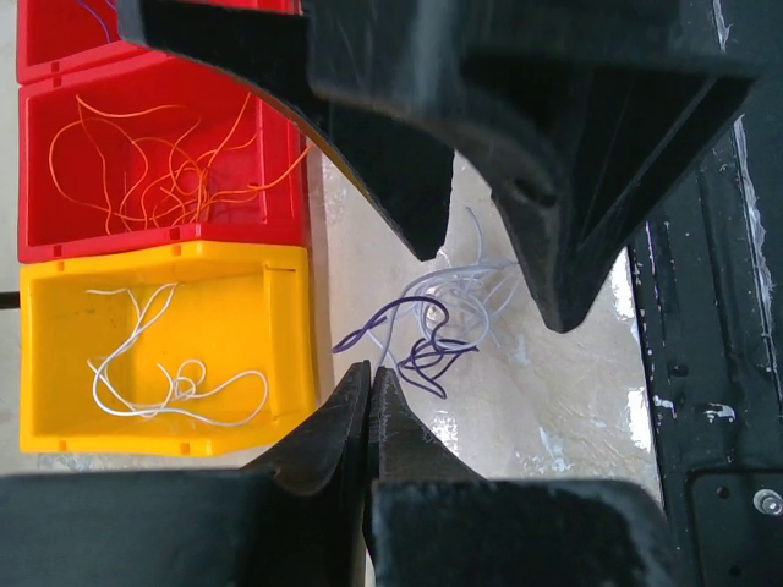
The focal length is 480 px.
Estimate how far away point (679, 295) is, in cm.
27.0
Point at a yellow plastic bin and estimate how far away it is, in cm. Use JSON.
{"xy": [237, 314], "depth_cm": 34.7}
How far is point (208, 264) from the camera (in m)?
0.29
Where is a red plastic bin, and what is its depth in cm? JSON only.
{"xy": [58, 229], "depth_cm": 32.0}
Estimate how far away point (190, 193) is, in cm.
35.7
